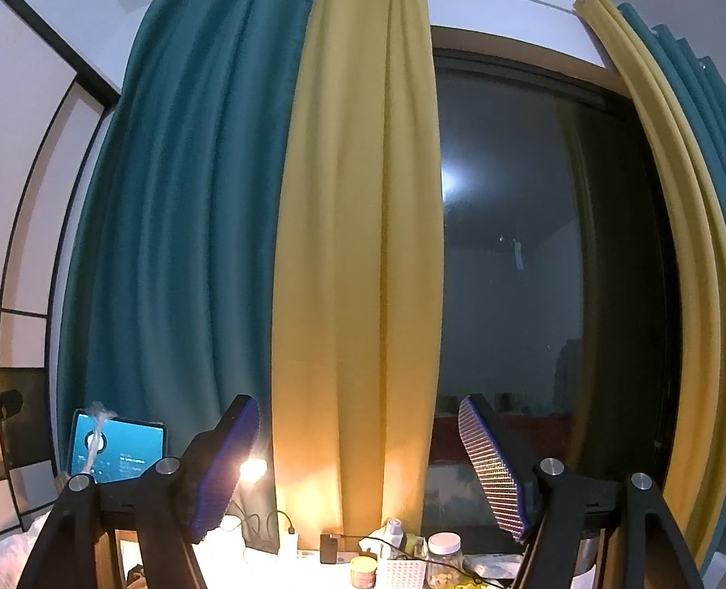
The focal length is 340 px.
Measure how far the spot at pixel (234, 389) and the spot at pixel (552, 384) are from each other.
a) 509 mm b) 1259 mm c) 801 mm
c) 801 mm

Measure how far the spot at pixel (407, 262) and the spot at pixel (84, 170) are from each other.
a) 326 mm b) 873 mm c) 533 mm
b) 873 mm

Measure how far the spot at pixel (382, 72) and the spot at pixel (319, 85) are from each other.
a) 157 mm b) 109 mm
a) 157 mm

From this vantage point, how far off is the spot at pixel (407, 262)?
a) 154 mm b) 631 mm c) 1279 mm d) 311 mm
b) 631 mm

Find the depth of the spot at pixel (84, 170).
a) 299 mm b) 631 mm
b) 631 mm

I'd like the distance from the camera to the spot at pixel (319, 85).
a) 147 mm b) 316 mm c) 68 mm d) 679 mm
d) 679 mm

